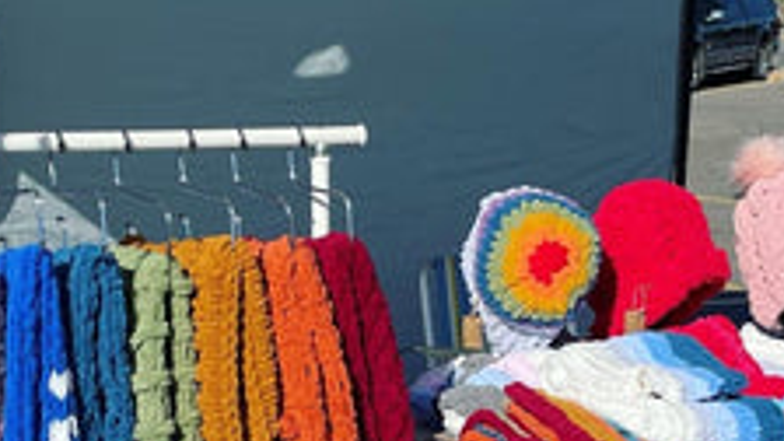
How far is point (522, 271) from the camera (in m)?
3.406
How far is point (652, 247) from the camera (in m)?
3.596
